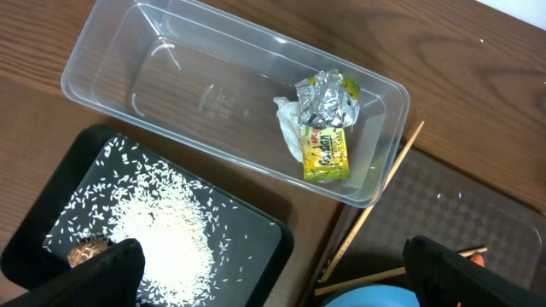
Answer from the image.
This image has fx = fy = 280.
lateral/vertical alignment correction for the shallow black tray at (31, 264)
Reply in plain English.
=> Move the gripper 278 millimeters to the left and 179 millimeters down.
What forward distance along the gripper's pointing direction separates the fingertips from the shallow black tray at (31, 264)? Reply in plain English.
=> 154 millimeters in the pointing direction.
